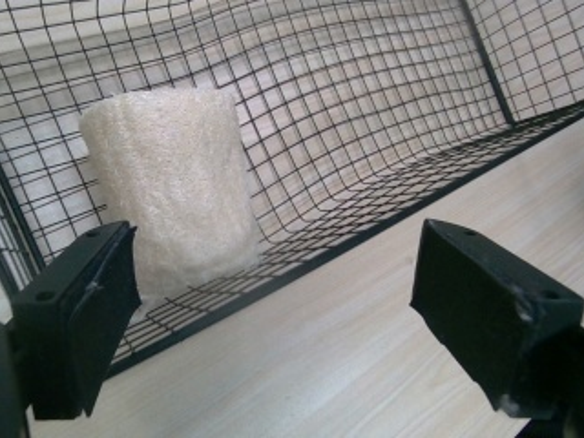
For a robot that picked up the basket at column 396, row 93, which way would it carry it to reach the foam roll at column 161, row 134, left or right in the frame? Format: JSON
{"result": "left"}
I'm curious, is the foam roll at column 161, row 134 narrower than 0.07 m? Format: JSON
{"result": true}
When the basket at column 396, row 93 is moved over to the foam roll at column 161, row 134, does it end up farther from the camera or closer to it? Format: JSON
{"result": "closer"}
